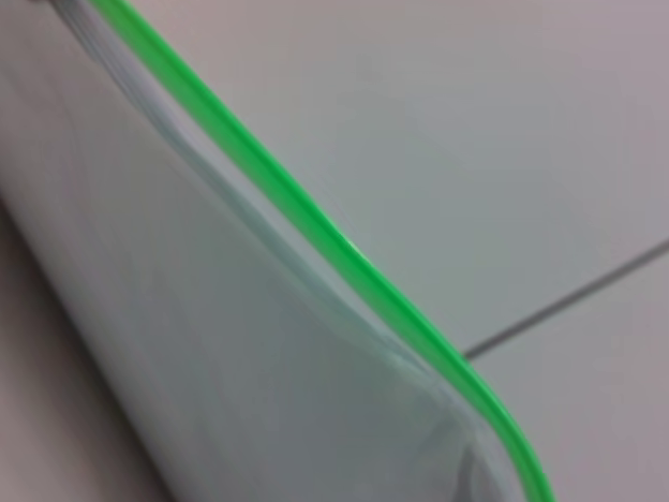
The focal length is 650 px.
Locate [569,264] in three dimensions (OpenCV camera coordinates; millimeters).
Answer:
(135, 8, 372)

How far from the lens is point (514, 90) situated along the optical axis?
1.252 ft

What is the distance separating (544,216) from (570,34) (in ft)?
0.357

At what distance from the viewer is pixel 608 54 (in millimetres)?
377

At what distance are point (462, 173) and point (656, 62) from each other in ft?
0.428

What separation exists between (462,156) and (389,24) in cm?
8.9

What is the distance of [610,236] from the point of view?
37.6cm

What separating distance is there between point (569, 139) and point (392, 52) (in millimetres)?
115

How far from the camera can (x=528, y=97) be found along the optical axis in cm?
38.0

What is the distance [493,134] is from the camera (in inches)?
14.96

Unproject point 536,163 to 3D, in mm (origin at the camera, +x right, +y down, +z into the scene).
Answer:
(117, -51, 375)

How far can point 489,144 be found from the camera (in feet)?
1.245

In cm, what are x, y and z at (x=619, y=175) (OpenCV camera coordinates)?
(16.5, -4.4, 37.7)

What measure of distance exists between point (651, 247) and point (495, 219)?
0.095 meters

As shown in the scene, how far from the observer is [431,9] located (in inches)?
15.29

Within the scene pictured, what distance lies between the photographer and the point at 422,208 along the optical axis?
378 millimetres

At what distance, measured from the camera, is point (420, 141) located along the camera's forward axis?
383 mm

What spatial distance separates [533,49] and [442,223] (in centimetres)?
11.6
